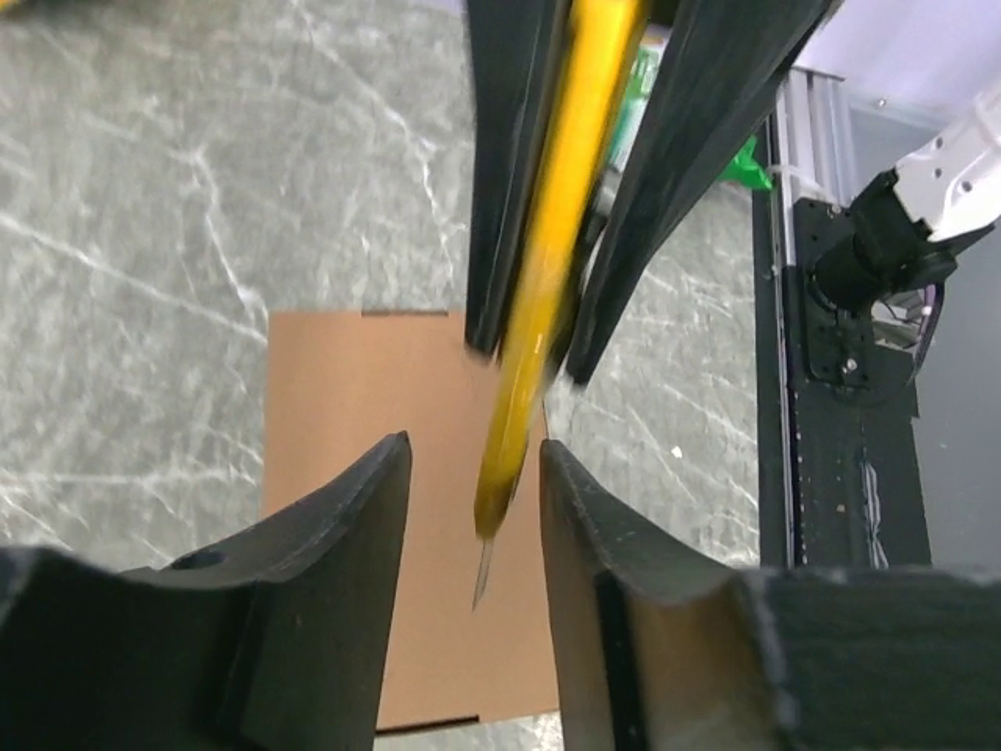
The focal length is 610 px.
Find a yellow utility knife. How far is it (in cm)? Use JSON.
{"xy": [606, 27], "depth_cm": 8.6}
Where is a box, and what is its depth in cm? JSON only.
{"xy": [352, 376], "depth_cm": 40.2}
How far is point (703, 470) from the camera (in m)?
0.495
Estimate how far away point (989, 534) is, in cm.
52.2
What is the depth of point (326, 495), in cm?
10.4
